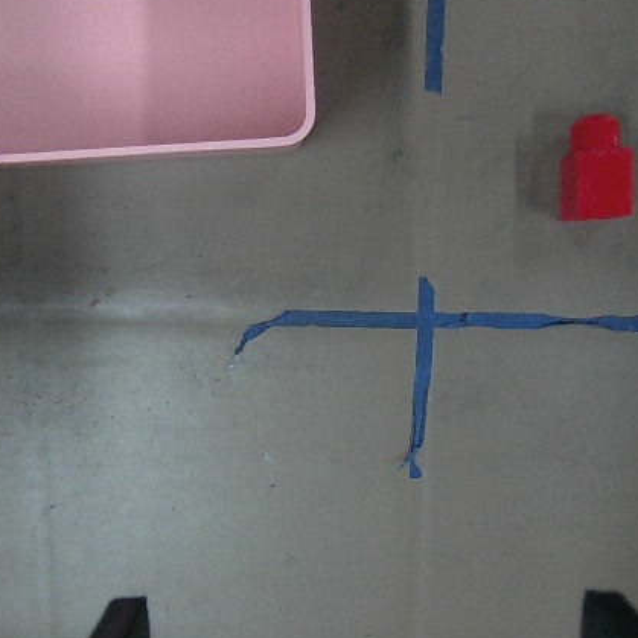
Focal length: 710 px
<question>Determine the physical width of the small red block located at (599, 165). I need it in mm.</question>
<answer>Approximately 38 millimeters</answer>
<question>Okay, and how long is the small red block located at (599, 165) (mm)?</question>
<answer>Approximately 58 millimeters</answer>
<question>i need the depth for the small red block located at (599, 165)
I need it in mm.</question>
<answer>Approximately 382 millimeters</answer>
